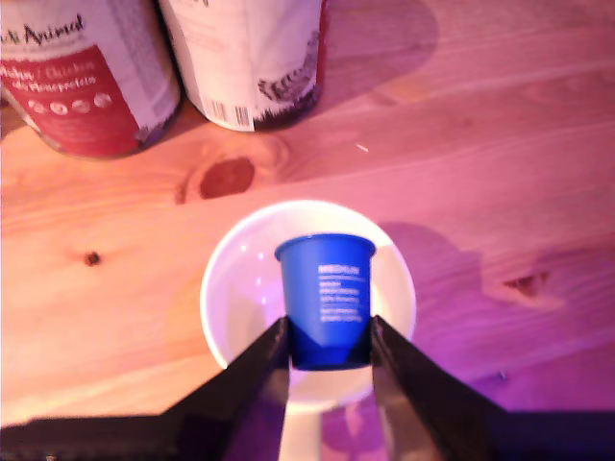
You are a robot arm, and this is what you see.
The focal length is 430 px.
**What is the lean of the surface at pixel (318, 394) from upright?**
32°.

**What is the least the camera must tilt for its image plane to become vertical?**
65°.

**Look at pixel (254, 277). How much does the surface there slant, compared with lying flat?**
67°.

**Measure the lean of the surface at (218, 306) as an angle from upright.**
16°.

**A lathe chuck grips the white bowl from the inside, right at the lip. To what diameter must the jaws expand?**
7.4 cm.

